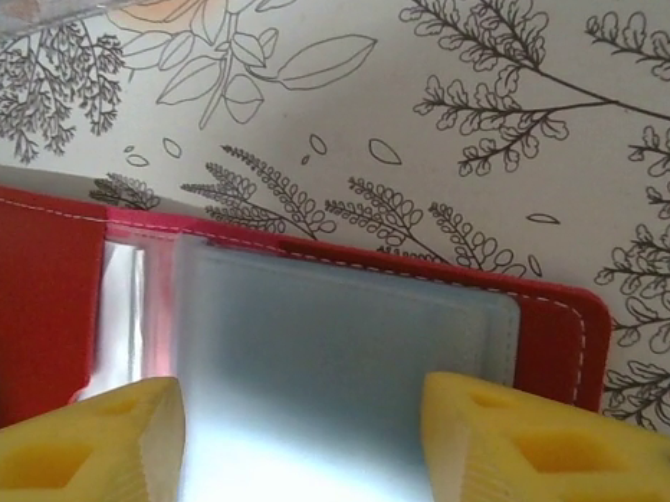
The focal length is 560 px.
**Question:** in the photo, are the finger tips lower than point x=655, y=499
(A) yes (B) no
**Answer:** (B) no

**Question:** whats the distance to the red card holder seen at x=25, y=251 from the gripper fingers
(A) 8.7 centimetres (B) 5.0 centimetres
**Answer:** (A) 8.7 centimetres

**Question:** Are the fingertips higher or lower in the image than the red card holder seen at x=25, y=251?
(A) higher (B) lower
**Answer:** (B) lower

